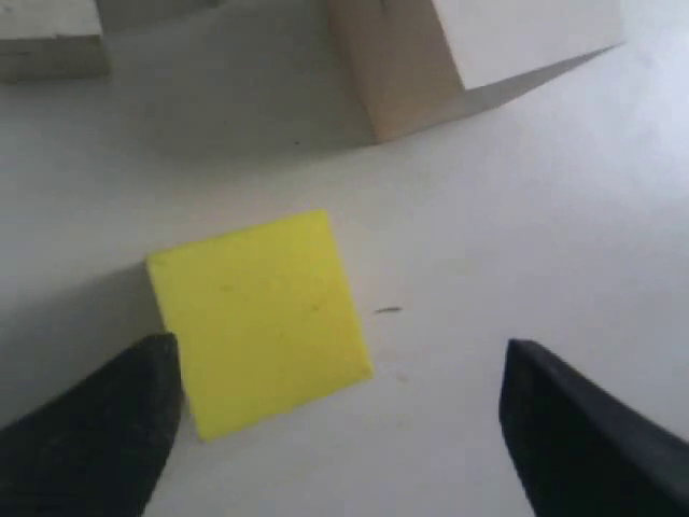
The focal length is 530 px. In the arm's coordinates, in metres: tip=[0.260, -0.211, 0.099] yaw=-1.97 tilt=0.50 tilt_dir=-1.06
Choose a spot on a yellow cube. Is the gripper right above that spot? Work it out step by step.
Yellow cube: at (254, 301)
Where the gripper would land: (294, 337)
Offset right in the picture ≈ -0.013 m
Offset up in the picture ≈ 0.012 m
Picture right, in the arm's axes = (cos(yaw), sin(yaw)) = (cos(-1.97), sin(-1.97)) = (-0.389, -0.921)
Picture up, in the arm's axes = (-sin(yaw), cos(yaw)) = (0.921, -0.389)
Move = offset right × picture right + offset up × picture up = -0.013 × (-0.389, -0.921) + 0.012 × (0.921, -0.389) = (0.016, 0.007) m
Goal = tip + move = (0.260, -0.211) + (0.016, 0.007) = (0.276, -0.204) m
Length of the move = √(0.016² + 0.007²) = 0.017 m
Lined up (within 0.02 m)? 0.017 < 0.02, so yes
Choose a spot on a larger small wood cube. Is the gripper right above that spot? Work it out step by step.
Larger small wood cube: at (434, 61)
Where the gripper would land: (294, 337)
Offset right in the picture ≈ 0.052 m
Offset up in the picture ≈ 0.096 m
Picture right, in the arm's axes = (cos(yaw), sin(yaw)) = (cos(-1.97), sin(-1.97)) = (-0.389, -0.921)
Picture up, in the arm's axes = (-sin(yaw), cos(yaw)) = (0.921, -0.389)
Move = offset right × picture right + offset up × picture up = 0.052 × (-0.389, -0.921) + 0.096 × (0.921, -0.389) = (0.068, -0.085) m
Goal = tip + move = (0.260, -0.211) + (0.068, -0.085) = (0.328, -0.296) m
Length of the move = √(0.068² + (-0.085)²) = 0.109 m
Lined up (within 0.02 m)? 0.109 ≥ 0.02, so no
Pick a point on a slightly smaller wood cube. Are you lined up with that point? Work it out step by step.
Slightly smaller wood cube: at (51, 38)
Where the gripper would land: (294, 337)
Offset right in the picture ≈ -0.076 m
Offset up in the picture ≈ 0.099 m
Picture right, in the arm's axes = (cos(yaw), sin(yaw)) = (cos(-1.97), sin(-1.97)) = (-0.389, -0.921)
Picture up, in the arm's axes = (-sin(yaw), cos(yaw)) = (0.921, -0.389)
Move = offset right × picture right + offset up × picture up = -0.076 × (-0.389, -0.921) + 0.099 × (0.921, -0.389) = (0.121, 0.031) m
Goal = tip + move = (0.260, -0.211) + (0.121, 0.031) = (0.381, -0.180) m
Length of the move = √(0.121² + 0.031²) = 0.125 m
Lined up (within 0.02 m)? 0.125 ≥ 0.02, so no
